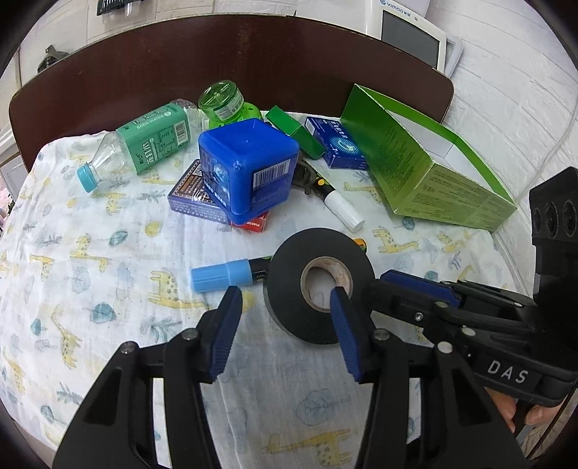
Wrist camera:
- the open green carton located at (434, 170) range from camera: 150 mm.
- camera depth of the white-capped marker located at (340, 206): 194 mm.
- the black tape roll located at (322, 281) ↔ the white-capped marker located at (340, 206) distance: 77 mm.
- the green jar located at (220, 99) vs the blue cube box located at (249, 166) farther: The green jar.
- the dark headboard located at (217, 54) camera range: 193 mm.
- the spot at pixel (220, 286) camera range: 135 mm.
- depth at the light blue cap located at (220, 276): 134 mm.
